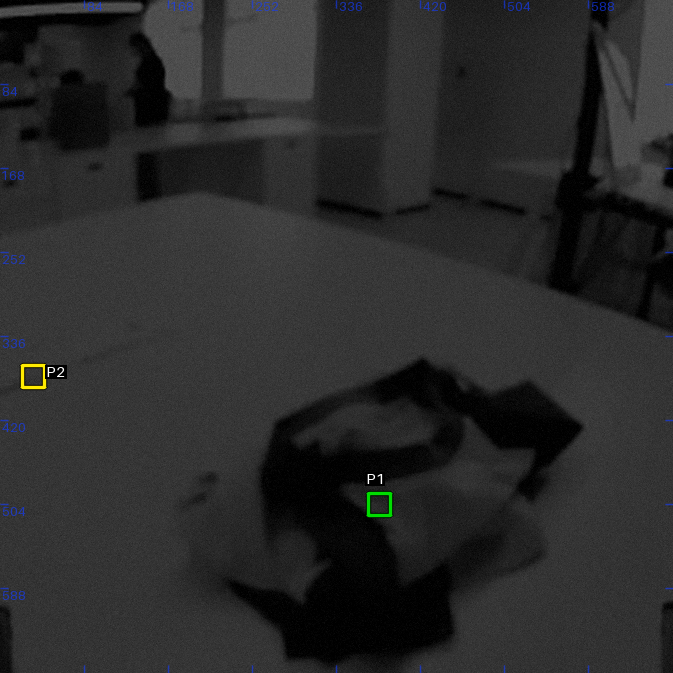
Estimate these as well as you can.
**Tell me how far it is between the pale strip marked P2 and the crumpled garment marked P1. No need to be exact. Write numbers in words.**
three hundred sixty-one millimetres

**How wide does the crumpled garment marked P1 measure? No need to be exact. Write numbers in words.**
one hundred thirty-two millimetres

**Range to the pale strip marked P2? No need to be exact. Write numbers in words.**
four hundred seventy-three millimetres

